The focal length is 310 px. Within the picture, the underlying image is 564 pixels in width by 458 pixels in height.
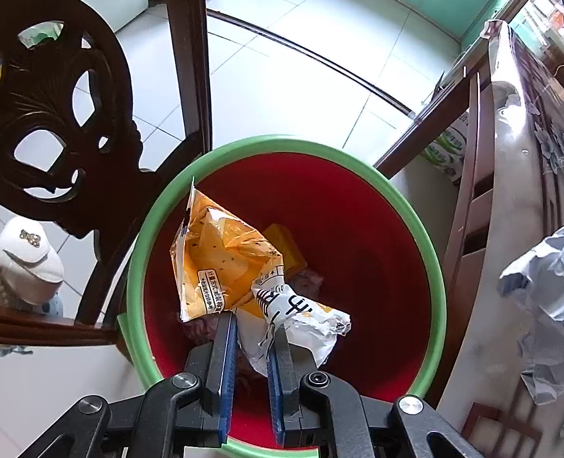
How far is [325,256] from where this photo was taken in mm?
359

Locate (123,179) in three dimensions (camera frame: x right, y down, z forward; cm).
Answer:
(-16.6, -5.4, 29.0)

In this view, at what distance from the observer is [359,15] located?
1.54 meters

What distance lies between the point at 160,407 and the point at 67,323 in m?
0.31

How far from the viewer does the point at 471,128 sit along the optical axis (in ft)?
1.32

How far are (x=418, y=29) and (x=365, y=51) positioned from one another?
80.2 centimetres

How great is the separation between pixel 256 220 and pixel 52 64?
0.24 meters

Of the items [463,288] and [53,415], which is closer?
[463,288]

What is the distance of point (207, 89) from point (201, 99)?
1.5cm

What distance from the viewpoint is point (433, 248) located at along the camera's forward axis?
0.24m

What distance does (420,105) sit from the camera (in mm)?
1327

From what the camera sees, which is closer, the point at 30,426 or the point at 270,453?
the point at 270,453

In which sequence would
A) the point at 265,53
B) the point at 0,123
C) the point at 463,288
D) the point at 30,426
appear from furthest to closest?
the point at 265,53
the point at 30,426
the point at 463,288
the point at 0,123

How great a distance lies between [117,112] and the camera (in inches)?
9.46

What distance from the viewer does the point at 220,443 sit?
0.06 meters

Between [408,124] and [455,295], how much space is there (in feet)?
3.93

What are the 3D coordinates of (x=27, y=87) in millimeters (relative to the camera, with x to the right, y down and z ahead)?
(-167, -99, 137)

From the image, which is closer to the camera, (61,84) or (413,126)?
(61,84)

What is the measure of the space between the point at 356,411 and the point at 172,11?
350 millimetres

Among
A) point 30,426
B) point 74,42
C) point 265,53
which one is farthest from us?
point 265,53

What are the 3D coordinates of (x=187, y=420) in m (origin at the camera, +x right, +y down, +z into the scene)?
(-0.022, 0.048, 0.063)

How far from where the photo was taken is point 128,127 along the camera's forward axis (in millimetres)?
266

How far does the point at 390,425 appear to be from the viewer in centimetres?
6.3
